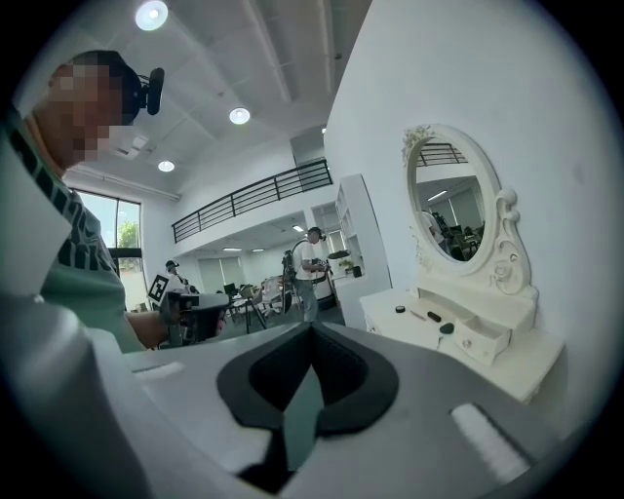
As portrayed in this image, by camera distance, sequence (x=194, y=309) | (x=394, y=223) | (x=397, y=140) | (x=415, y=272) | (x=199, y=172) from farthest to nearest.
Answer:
(x=199, y=172), (x=394, y=223), (x=415, y=272), (x=397, y=140), (x=194, y=309)

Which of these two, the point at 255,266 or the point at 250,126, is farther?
the point at 255,266

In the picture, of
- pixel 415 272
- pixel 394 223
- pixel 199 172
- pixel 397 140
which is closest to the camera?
pixel 397 140

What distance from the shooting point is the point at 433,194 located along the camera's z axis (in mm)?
600

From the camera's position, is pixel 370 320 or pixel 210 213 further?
pixel 210 213

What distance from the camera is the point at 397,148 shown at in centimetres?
70.2

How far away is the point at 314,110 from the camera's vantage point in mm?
3554

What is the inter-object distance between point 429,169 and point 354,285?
1.249 meters

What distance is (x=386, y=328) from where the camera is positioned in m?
0.564

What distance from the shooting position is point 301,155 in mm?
3958

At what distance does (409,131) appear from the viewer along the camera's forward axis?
1.635 ft

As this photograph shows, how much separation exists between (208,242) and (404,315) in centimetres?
526.5

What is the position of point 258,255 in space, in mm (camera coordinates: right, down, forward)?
(-2203, 292, 5798)

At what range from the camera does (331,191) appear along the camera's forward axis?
3601 mm

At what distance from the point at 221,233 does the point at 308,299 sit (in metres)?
3.656

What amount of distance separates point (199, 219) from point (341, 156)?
4791mm

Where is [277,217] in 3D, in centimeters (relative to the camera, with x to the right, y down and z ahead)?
(-95.3, -82.4, 384.0)

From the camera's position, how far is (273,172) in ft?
12.943

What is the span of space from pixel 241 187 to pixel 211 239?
74.48 inches

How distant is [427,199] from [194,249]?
19.880 feet

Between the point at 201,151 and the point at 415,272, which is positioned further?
the point at 201,151

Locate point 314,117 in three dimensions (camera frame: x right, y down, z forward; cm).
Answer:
(4.0, -398.3, 361.7)

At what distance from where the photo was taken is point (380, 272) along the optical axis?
1487 millimetres
